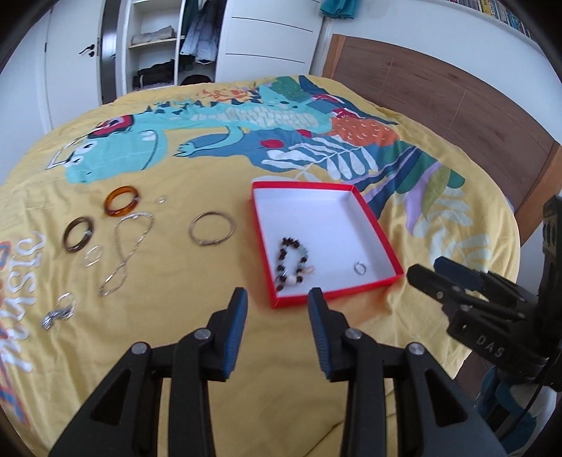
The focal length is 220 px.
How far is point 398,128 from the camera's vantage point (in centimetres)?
58.5

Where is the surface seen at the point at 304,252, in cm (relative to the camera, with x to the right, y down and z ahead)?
(4.0, 2.4, 32.3)

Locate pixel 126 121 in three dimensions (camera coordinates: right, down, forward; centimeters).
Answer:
(-54.1, -41.2, 54.8)

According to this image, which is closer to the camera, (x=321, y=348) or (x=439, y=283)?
(x=321, y=348)

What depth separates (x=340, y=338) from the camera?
78mm

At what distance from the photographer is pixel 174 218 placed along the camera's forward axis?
33.0 centimetres

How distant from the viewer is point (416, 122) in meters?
0.62

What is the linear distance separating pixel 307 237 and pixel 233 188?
0.17m

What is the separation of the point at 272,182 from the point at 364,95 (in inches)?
43.31

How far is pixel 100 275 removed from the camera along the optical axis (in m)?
0.23

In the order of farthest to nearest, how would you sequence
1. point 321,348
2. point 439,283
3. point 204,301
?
point 204,301
point 439,283
point 321,348

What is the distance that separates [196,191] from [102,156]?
0.35 meters

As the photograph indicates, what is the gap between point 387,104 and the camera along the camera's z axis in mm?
877

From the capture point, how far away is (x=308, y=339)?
23.4cm

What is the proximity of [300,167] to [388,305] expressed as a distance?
0.35 meters

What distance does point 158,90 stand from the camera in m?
0.80

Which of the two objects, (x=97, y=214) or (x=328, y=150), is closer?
(x=97, y=214)
